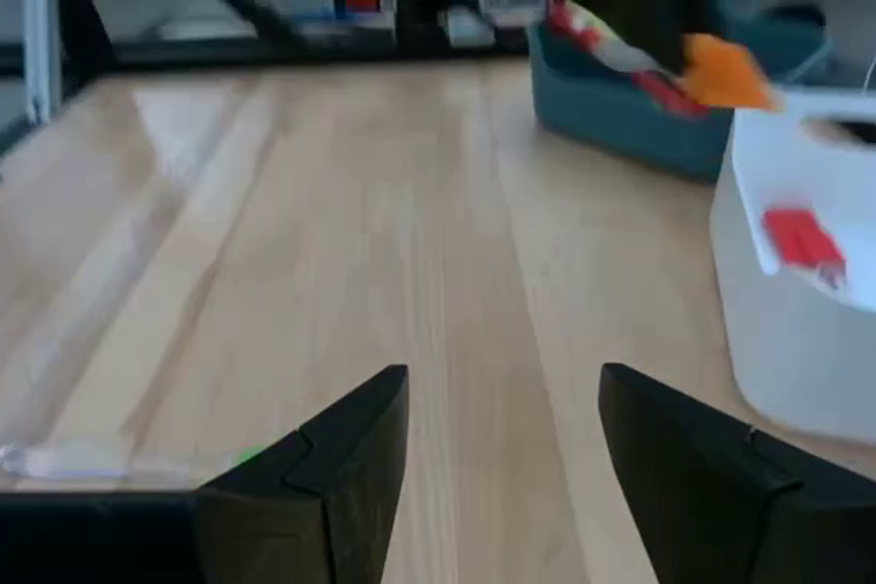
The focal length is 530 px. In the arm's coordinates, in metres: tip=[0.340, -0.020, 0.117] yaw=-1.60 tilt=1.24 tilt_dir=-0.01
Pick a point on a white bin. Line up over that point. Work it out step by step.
White bin: at (855, 325)
Where the gripper would land: below the image
Offset right in the image ≈ 0.120 m
Offset up in the image ≈ 0.054 m
Image right, in the arm's axes = (cos(yaw), sin(yaw)) = (cos(-1.60), sin(-1.60)) = (-0.029, -1.000)
Image up, in the arm's axes = (-sin(yaw), cos(yaw)) = (1.000, -0.029)
Move = offset right × image right + offset up × image up = 0.120 × (-0.029, -1.000) + 0.054 × (1.000, -0.029) = (0.051, -0.122) m
New position = tip + move = (0.340, -0.020) + (0.051, -0.122) = (0.391, -0.142) m
Length of the move = √(0.051² + (-0.122)²) = 0.132 m
Lined up already (within 0.02 m)? 0.132 ≥ 0.02, so no
